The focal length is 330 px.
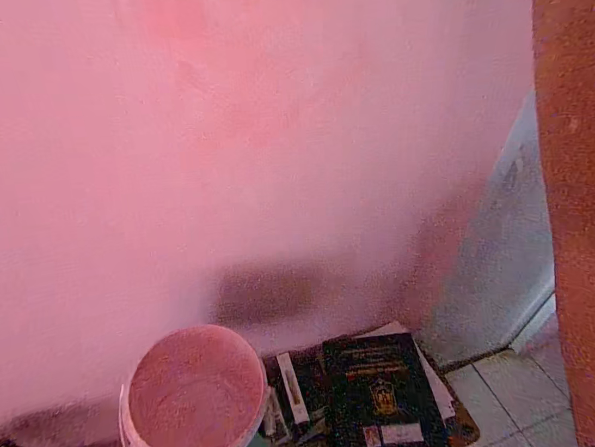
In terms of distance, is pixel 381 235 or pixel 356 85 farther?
pixel 381 235

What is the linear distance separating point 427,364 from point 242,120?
82.1 cm

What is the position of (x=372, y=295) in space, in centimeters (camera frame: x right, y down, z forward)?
(22.4, 21.5, 100.1)

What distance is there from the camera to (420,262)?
943 millimetres

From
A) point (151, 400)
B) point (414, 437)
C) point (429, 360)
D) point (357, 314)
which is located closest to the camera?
point (151, 400)

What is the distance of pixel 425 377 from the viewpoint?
0.881 metres

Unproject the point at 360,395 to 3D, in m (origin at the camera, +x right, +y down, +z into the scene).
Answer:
(0.162, 0.442, 0.855)

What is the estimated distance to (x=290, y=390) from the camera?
0.864 meters

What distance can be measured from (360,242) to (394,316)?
0.237m

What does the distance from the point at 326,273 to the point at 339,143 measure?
387 millimetres

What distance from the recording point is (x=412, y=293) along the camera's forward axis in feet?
3.130

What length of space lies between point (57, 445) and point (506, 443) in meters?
1.042

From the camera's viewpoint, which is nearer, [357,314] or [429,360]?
[429,360]

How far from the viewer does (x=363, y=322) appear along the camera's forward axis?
0.995 metres

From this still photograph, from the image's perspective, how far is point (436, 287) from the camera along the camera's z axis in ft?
3.016

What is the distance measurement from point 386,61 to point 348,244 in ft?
1.653

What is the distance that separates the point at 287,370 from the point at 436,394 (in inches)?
15.43

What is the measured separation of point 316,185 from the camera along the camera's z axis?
38.92 inches

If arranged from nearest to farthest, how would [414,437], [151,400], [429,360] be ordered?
[151,400] → [414,437] → [429,360]

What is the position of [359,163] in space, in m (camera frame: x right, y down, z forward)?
(0.174, -0.169, 0.944)

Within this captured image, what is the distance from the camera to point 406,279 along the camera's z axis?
0.958 m

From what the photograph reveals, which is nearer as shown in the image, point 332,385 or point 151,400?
point 151,400

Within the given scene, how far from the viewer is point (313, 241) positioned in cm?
102.2
